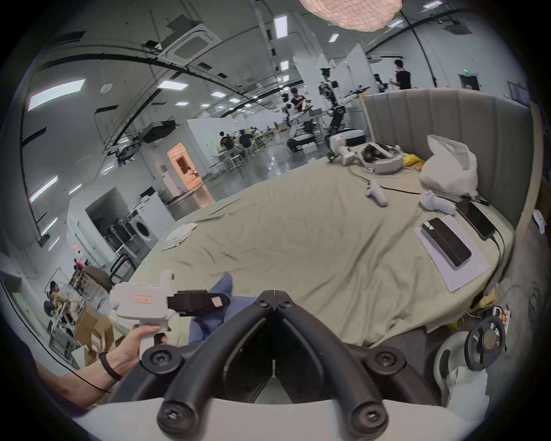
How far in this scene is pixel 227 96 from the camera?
5961mm

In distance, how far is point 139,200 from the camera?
18.922 feet

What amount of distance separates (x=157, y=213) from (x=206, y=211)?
199.8 cm

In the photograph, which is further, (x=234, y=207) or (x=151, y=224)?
(x=151, y=224)

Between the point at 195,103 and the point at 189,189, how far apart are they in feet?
13.813

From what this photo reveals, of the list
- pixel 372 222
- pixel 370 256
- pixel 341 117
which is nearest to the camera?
pixel 370 256

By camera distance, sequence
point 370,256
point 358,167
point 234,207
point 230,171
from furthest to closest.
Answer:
point 230,171
point 234,207
point 358,167
point 370,256

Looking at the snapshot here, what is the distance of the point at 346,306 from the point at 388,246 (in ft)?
0.624

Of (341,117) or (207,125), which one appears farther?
(207,125)

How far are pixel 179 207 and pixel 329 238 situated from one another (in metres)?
5.671

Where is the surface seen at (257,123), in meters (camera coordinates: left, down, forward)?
(0.844, -4.500, 6.626)

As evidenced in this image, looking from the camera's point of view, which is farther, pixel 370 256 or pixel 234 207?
pixel 234 207

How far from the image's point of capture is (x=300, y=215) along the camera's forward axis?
0.633 m

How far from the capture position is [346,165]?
854 mm

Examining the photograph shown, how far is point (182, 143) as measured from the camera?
6152 mm

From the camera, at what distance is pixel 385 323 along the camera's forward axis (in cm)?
21.9

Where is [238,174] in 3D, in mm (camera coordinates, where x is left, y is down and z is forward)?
(1125, -1399, 4717)

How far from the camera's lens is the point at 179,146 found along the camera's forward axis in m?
6.296

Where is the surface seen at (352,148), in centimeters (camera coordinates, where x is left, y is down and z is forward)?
(-57.8, -54.6, 106.0)

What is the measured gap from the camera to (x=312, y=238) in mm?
499

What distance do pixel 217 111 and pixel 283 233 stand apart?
8308mm

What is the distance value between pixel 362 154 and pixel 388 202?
0.404 meters

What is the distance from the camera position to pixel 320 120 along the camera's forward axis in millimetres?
3761
